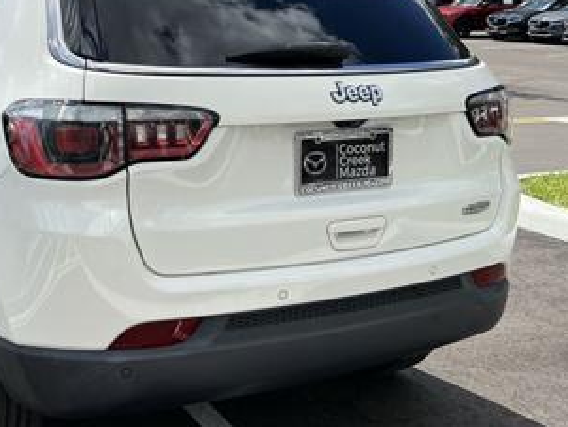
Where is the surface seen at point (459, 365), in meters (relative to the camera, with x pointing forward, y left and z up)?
(4.66, -0.78, -0.68)

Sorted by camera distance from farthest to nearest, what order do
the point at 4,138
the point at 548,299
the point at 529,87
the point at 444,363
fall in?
the point at 529,87 > the point at 548,299 > the point at 444,363 > the point at 4,138

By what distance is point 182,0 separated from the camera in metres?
3.05

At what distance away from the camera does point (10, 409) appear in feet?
10.3

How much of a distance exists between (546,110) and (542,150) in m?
4.06

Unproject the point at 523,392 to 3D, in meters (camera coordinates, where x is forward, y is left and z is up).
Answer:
(4.41, -1.00, -0.75)

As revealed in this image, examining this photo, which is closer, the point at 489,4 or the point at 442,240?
the point at 442,240

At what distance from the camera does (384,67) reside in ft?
10.8

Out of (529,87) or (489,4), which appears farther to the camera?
(489,4)

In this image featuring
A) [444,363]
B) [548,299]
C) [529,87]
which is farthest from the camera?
[529,87]

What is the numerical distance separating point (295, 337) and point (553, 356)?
86.5 inches

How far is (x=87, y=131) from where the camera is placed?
271 centimetres

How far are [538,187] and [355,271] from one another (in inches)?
211

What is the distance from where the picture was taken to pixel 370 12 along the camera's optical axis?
3503 mm

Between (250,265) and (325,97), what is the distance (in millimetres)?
559

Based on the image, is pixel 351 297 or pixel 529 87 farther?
pixel 529 87

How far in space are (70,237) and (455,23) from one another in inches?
1284

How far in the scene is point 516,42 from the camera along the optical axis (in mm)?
32396

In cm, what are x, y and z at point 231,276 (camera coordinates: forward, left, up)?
(292, 15, -18)

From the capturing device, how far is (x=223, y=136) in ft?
9.43

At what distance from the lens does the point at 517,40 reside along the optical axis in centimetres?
3290

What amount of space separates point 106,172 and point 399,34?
4.21ft

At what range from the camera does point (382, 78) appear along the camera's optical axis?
3244 millimetres
